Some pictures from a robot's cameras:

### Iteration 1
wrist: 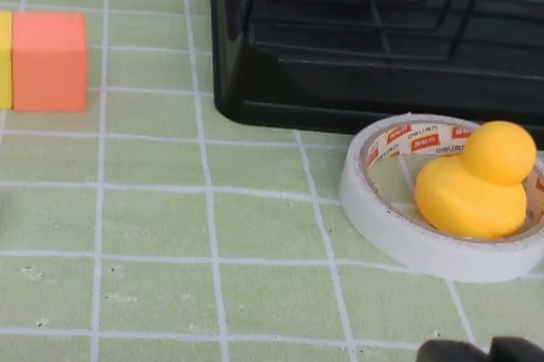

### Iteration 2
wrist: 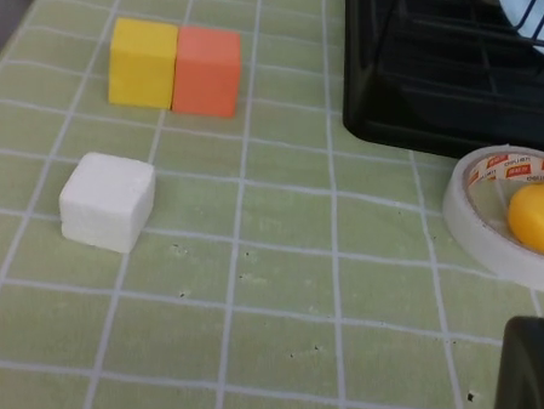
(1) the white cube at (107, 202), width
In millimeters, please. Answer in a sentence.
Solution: The width of the white cube at (107, 202) is 43mm.

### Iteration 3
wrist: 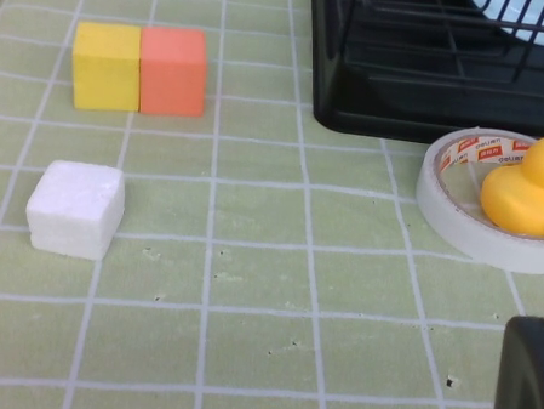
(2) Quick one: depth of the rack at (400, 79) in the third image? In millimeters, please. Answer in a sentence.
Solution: In camera coordinates, the rack at (400, 79) in the third image has a depth of 411mm.
